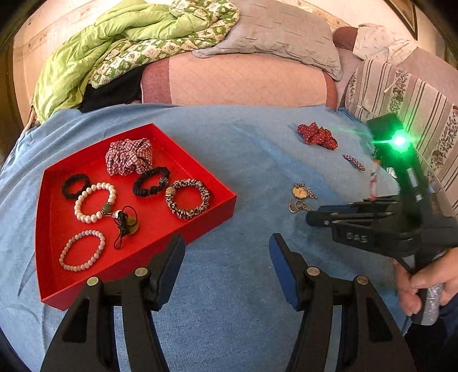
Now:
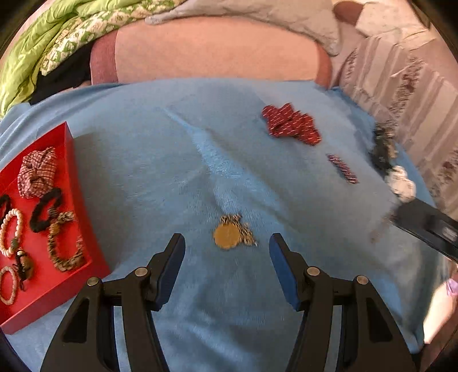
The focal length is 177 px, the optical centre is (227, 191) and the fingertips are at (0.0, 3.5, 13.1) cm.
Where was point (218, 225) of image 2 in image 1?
[293, 187]
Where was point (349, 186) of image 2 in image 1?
[360, 172]
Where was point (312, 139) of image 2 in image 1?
[332, 145]
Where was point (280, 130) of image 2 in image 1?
[312, 140]
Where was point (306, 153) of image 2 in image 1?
[329, 154]
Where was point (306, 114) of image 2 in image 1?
[326, 129]
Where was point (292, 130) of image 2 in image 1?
[320, 139]
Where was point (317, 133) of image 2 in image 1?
[335, 141]
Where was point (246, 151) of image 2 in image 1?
[295, 152]
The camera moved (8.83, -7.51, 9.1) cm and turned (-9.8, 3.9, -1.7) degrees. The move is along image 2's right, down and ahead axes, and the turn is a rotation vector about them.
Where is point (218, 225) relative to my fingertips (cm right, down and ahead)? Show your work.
Same point in image 1: (293, 187)
Lens distortion: small
With the camera's turn undone = (293, 187) rotated by (9.8, -3.9, 1.7) degrees = (281, 159)
Shift in y = 159 - 225 = -66 px
Pixels from centre = 159 - 191 = -32 px
Depth = (focal length · move down - pixels from centre · move ahead) / shift = (177 · (-7.51) - (-32) · 9.1) / (-66) = (-1329.27 - (-291.2)) / (-66) = -1038.07 / (-66) = 15.7 cm
Right of the camera = (x - centre x) · depth / focal length = (218 - 227) · 15.7 / 177 = -0.8 cm
Down from the camera = (y - centre y) · depth / focal length = (225 - 191) · 15.7 / 177 = 3.0 cm
Offset = (right, down, depth) - fingertips = (-0.8, 3.0, 15.7) - (0.0, 3.5, 13.1) = (-0.8, -0.5, 2.6) cm
Between the fingers? no
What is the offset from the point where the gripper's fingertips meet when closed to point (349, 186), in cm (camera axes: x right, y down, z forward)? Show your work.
Same point in image 1: (360, 172)
Lens distortion: too large to triangulate
Estimated depth ≈ 21.6 cm
Right of the camera ≈ 18.1 cm
Down from the camera ≈ -0.7 cm
Offset = (right, down, depth) - fingertips = (18.1, -0.7, 21.6) - (0.0, 3.5, 13.1) = (18.1, -4.2, 8.5) cm
Between the fingers? no
